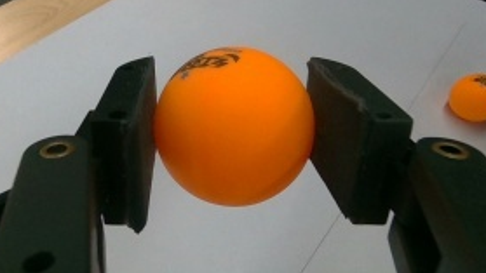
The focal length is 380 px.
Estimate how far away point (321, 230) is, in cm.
25.9
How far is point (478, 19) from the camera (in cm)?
41.9
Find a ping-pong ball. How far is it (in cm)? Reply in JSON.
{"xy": [234, 117], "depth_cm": 9.5}
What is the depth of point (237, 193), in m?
0.101
